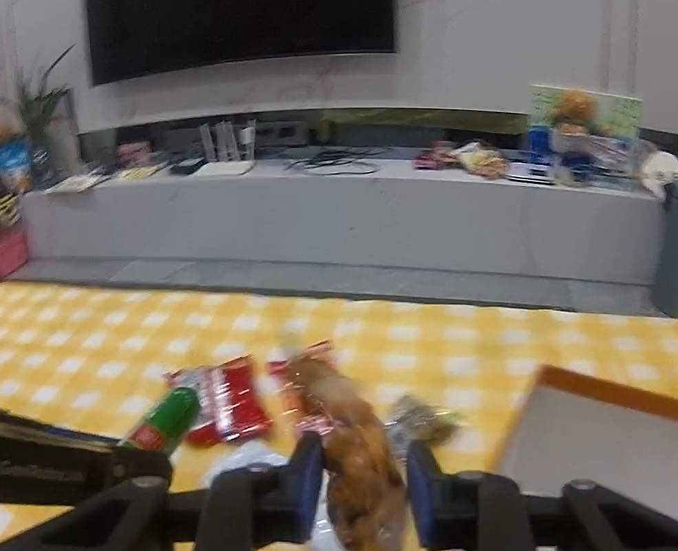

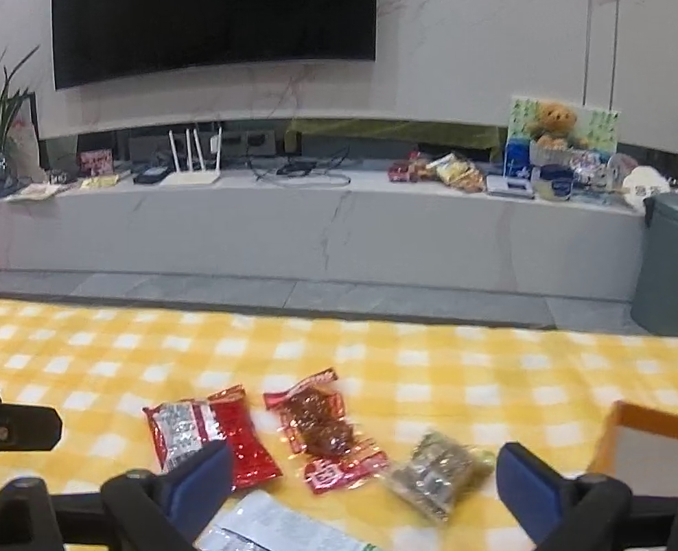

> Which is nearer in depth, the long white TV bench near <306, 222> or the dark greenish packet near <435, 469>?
the dark greenish packet
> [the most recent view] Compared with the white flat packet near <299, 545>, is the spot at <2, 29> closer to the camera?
no
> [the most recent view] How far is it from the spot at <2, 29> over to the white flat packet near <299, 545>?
2.33 metres
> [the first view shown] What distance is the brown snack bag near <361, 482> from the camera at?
0.12 metres
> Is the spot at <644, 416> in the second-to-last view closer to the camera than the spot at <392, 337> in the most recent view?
yes
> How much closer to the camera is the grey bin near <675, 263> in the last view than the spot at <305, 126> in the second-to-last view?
0.57 metres
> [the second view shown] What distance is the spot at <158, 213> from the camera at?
1.63 metres
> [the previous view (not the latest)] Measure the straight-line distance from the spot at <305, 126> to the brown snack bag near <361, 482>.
1.79 metres
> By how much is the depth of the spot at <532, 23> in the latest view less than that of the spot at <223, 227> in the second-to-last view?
0.30 metres
